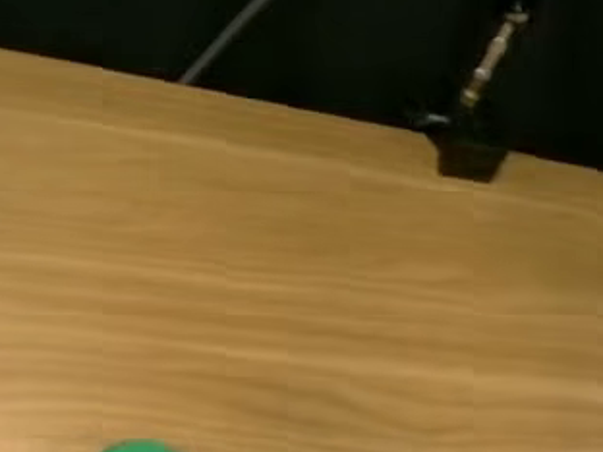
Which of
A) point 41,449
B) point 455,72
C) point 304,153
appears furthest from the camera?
point 455,72

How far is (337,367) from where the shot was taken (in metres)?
0.432

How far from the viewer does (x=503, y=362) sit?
1.561 feet

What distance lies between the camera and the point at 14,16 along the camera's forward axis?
0.594 m

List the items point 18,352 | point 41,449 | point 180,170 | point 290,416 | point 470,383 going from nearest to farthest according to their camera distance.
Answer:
point 41,449 < point 18,352 < point 290,416 < point 470,383 < point 180,170

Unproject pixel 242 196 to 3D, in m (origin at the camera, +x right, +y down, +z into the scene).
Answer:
(-0.040, -0.020, 0.513)

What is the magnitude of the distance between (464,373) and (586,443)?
8.0 centimetres

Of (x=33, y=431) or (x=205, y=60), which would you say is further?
(x=205, y=60)

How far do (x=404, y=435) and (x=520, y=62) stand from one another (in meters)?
0.407

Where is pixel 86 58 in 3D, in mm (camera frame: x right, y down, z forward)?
(-179, -138, 623)

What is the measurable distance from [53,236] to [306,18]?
296 mm

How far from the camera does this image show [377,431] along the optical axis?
0.408 metres

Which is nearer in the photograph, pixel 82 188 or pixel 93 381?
pixel 93 381

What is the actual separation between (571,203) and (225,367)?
35.2 centimetres

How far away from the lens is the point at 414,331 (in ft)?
1.546

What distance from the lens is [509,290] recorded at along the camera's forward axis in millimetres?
527

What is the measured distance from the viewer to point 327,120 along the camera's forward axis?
60.8 centimetres

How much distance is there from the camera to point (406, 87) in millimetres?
673

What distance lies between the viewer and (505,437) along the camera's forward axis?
0.433 metres

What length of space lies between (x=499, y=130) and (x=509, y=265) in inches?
4.66

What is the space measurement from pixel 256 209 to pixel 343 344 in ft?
0.379

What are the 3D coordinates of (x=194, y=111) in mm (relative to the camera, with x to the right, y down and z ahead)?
(-80, -85, 565)

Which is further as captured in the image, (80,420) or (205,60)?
(205,60)
